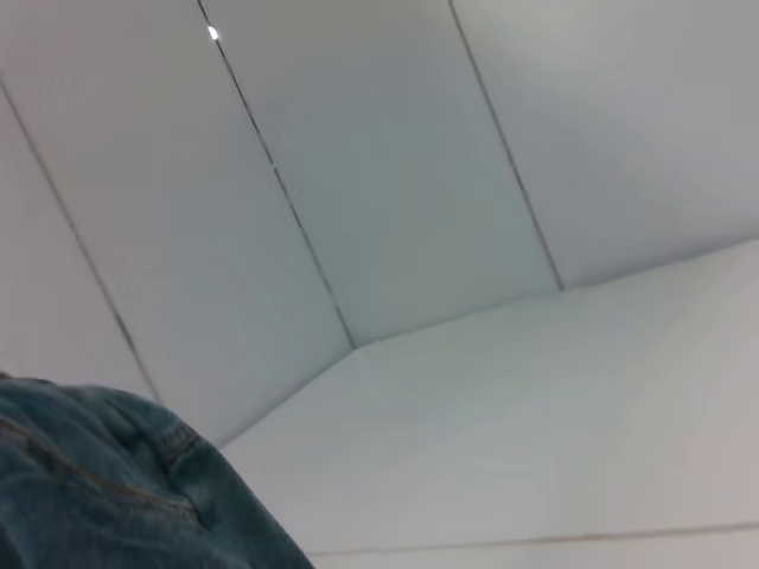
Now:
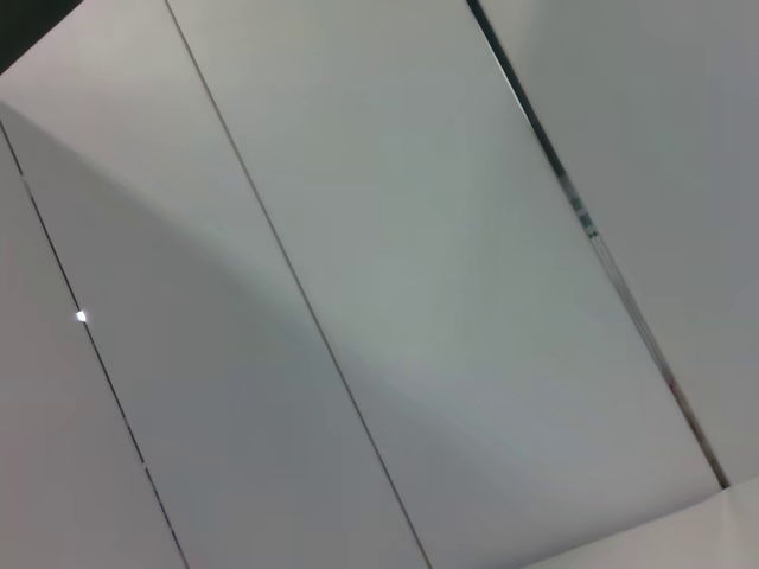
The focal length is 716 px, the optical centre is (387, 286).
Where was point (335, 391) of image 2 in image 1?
[468, 79]
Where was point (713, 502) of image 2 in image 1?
out of view
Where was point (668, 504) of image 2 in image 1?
out of view
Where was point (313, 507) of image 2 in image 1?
[440, 200]
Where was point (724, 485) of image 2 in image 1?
out of view
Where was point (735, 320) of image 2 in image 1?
out of view
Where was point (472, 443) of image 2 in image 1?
[617, 136]
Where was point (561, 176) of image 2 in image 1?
out of view
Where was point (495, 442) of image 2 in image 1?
[643, 134]
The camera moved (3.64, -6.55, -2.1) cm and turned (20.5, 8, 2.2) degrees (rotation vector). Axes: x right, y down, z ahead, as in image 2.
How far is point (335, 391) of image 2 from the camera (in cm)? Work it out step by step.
Match in image 1: (468, 79)
Lens distortion: small
Corrected for the turn = (468, 79) rotated by (-20.5, -8, -2.2) degrees = (363, 341)
Shift in y = 341 - 391 = -50 px
Pixels from centre = 341 - 286 = 55 px
Depth = (focal length · move down - pixels from centre · move ahead) / shift = (716 · (-6.55) - 55 · (-2.1)) / (-50) = (-4689.8 - (-115.5)) / (-50) = -4574.3 / (-50) = 91.5 cm
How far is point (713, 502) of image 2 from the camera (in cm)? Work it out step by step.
Match in image 1: out of view, so can't triangulate
Depth ≈ 77.6 cm
